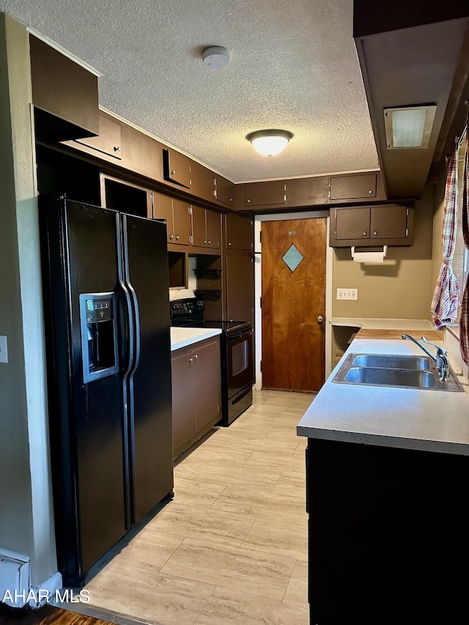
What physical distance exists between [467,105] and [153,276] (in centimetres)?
176

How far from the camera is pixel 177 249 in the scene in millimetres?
3617

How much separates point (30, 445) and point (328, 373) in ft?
12.3

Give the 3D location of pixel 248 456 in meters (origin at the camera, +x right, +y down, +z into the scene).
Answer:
(0.11, 1.12, 3.29)

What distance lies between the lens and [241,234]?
4.90 meters

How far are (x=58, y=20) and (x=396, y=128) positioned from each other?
158 centimetres

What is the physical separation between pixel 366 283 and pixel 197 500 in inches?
122

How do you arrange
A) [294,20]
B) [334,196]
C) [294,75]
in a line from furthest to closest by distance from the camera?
[334,196] > [294,75] > [294,20]

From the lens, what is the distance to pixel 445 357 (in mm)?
2043

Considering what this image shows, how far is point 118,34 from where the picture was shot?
1.79m

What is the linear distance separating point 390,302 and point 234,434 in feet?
7.51

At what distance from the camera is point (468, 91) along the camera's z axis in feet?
6.11

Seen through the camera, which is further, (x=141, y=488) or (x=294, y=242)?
(x=294, y=242)

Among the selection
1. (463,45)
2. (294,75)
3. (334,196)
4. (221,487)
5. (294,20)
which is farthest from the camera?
(334,196)

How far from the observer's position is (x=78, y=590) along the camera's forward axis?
74.2 inches

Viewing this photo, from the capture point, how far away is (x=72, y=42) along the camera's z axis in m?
1.85

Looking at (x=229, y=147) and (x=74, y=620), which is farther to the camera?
(x=229, y=147)

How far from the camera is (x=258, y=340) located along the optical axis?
528 centimetres

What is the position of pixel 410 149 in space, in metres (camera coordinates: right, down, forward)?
(1.03, -0.96, 2.48)

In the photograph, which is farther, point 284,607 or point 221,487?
point 221,487

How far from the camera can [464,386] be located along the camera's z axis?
74.7 inches

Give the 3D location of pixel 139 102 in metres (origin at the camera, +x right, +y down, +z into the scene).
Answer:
(-0.56, -1.24, 2.49)

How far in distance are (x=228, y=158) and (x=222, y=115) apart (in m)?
1.03
